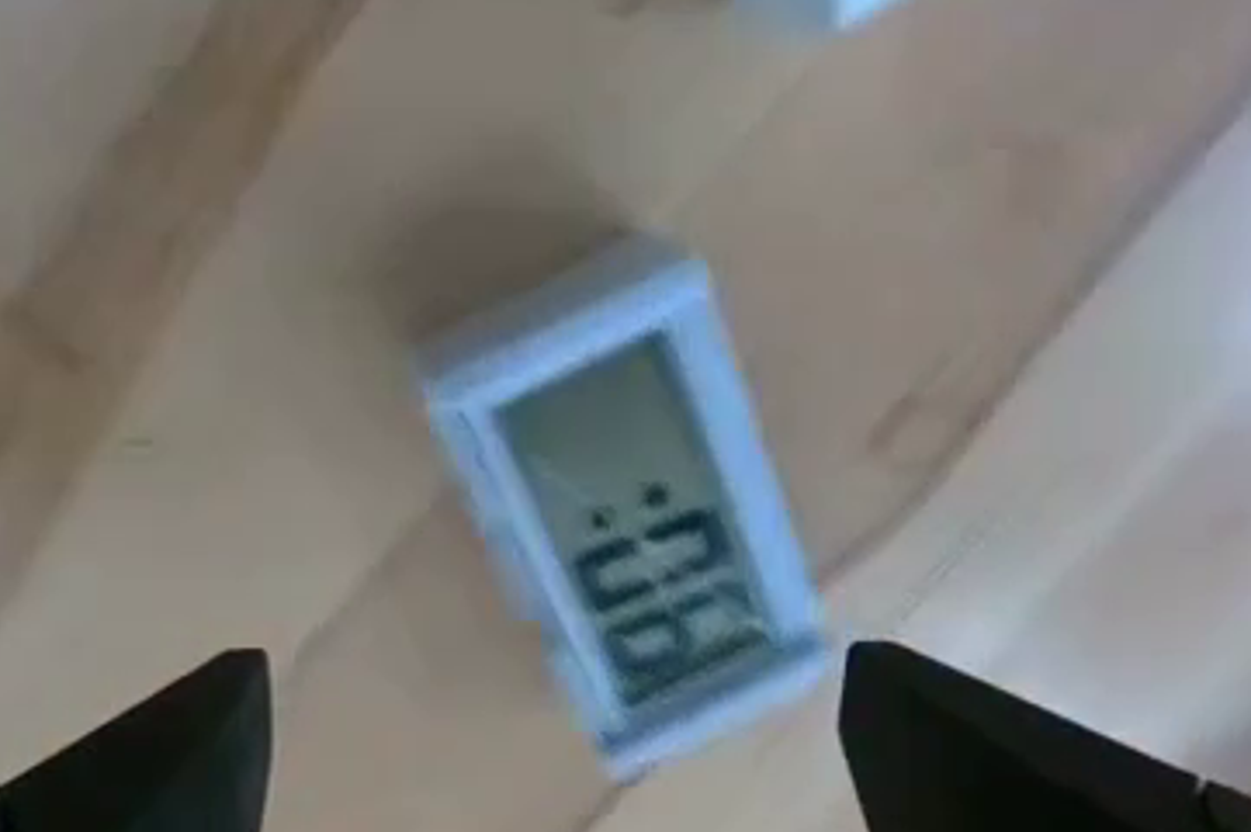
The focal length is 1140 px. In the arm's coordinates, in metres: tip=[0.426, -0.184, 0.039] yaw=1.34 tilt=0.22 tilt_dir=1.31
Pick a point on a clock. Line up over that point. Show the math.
Clock: at (580, 383)
Spot straight below the gripper: (507, 574)
Error right in the picture ~ 0.008 m
Error up in the picture ~ 0.024 m
Picture right, in the arm's axes = (cos(yaw), sin(yaw)) = (cos(1.34), sin(1.34)) = (0.229, 0.973)
Picture up, in the arm's axes = (-sin(yaw), cos(yaw)) = (-0.973, 0.229)
Move = error right * picture right + error up * picture up = 0.008 * (0.229, 0.973) + 0.024 * (-0.973, 0.229) = (-0.022, 0.013) m
New position = tip + move = (0.426, -0.184) + (-0.022, 0.013) = (0.404, -0.171) m
Length of the move = sqrt((-0.022)**2 + 0.013**2) = 0.026 m
Lined up before the move (within 0.02 m)? 0.026 >= 0.02, so no
